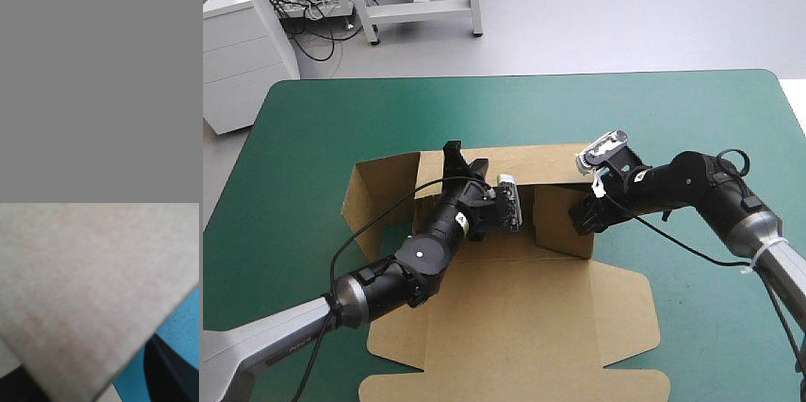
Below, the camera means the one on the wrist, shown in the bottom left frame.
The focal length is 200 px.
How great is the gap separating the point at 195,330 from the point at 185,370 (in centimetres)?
17.7

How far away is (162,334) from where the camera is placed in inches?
9.57

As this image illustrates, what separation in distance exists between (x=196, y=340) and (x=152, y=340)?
152mm

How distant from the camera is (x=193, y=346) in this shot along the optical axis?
23.6 cm

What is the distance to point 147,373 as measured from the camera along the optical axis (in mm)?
115

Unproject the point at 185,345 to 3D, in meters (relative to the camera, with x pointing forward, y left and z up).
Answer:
(0.237, -0.099, -0.049)

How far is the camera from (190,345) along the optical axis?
23.6 centimetres

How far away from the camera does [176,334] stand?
0.790 ft

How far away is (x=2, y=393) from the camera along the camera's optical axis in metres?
0.06

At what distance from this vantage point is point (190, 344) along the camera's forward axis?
9.31 inches

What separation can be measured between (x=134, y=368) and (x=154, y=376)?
0.14 meters

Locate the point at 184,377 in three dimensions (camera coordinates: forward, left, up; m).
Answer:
(0.075, -0.031, -0.027)

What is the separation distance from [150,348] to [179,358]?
0.064 ft

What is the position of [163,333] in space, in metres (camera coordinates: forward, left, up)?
(0.243, -0.076, -0.037)

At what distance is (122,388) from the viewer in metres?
0.24

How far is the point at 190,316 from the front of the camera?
243 mm
